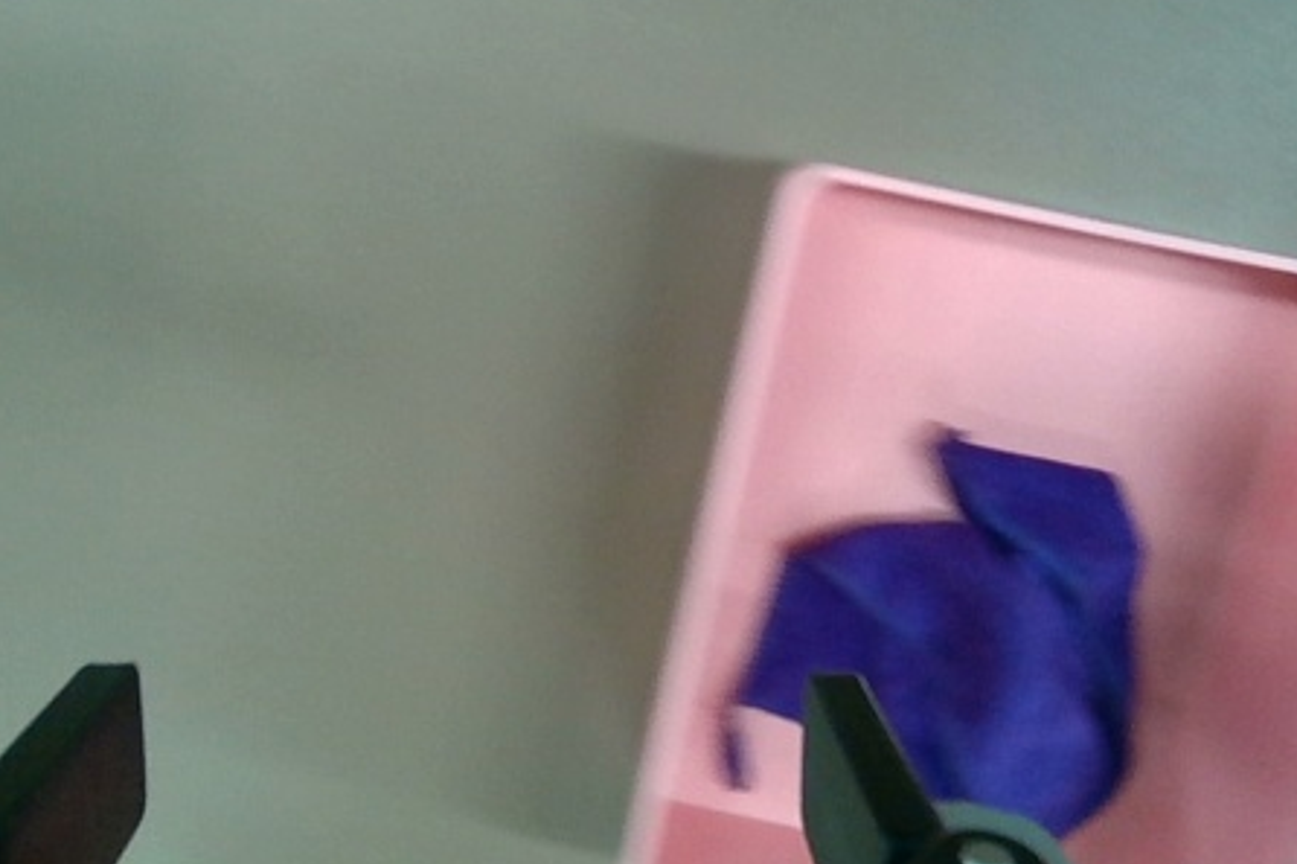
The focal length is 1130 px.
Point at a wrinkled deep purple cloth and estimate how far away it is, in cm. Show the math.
Location: (990, 624)
Endpoints: (786, 566), (1132, 668)
Apparent span = √((1132 − 786)² + (668 − 566)²) = 361 px
Real span ≈ 15.2 cm
Distance = focal length × real span / apparent span = 1130 × 15.2 / 361 = 47.6 cm
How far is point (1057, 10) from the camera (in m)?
0.443
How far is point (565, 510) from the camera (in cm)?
50.5
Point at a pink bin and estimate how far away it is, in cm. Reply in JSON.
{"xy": [1286, 411], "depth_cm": 46.8}
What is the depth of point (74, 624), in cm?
53.9
